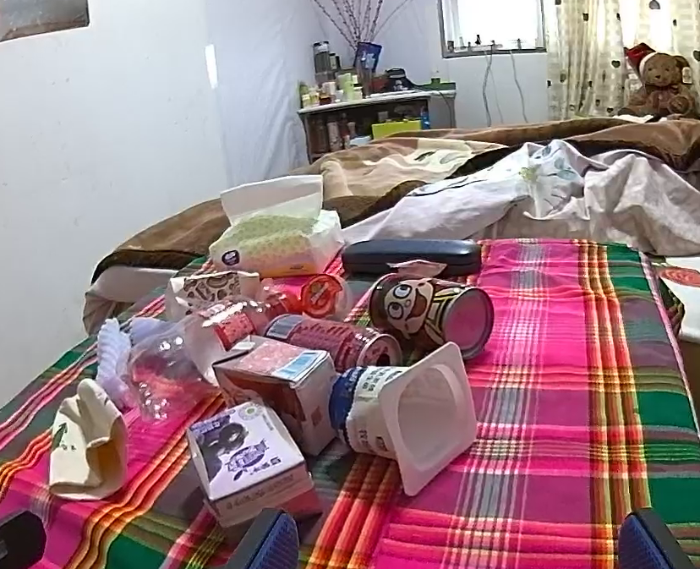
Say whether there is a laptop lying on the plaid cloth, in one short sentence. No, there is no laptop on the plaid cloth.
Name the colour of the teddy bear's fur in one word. Brown
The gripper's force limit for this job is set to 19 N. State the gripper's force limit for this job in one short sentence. The gripper's force limit is 19 N.
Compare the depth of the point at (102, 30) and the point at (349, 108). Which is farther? The point at (349, 108)
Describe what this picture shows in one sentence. Empty cartons, cans, a plastic bottle, a tissue pack and other items lie on a bright plaid cloth, with a rumpled bed and a teddy bear in the background.
